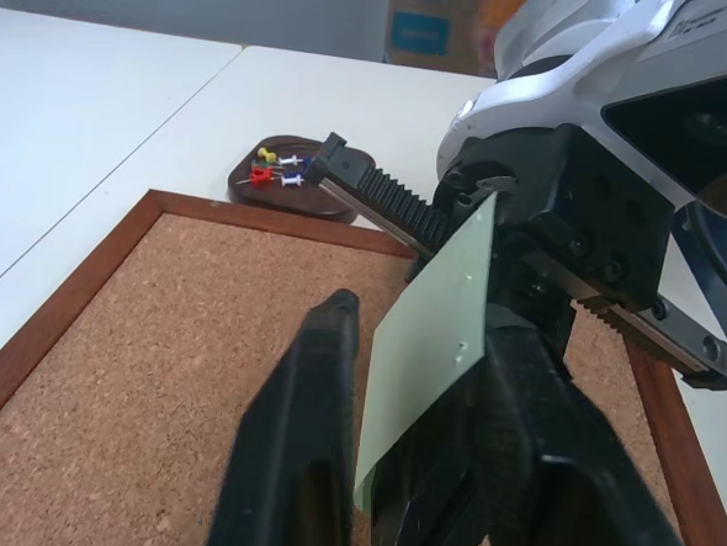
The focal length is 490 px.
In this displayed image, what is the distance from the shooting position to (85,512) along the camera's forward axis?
0.163 metres

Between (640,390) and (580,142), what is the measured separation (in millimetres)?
161

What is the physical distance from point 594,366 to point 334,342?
193 millimetres

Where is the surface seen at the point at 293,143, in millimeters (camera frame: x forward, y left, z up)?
(366, 53, 98)

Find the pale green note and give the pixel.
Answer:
(428, 342)

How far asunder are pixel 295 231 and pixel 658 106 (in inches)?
8.43

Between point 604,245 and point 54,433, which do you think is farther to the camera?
point 54,433

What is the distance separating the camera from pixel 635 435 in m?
0.204

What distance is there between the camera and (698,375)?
0.404ft

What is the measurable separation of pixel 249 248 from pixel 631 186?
20.5 cm

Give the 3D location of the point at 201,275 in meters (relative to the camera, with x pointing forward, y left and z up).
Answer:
(0.254, 0.085, -0.001)

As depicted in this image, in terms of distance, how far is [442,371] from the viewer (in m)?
0.086

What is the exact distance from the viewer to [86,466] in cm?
17.4

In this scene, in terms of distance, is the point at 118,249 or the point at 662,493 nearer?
the point at 662,493

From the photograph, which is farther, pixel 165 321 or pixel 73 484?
pixel 165 321

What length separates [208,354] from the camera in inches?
8.51

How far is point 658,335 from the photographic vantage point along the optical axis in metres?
0.117

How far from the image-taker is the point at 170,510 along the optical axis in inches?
6.52
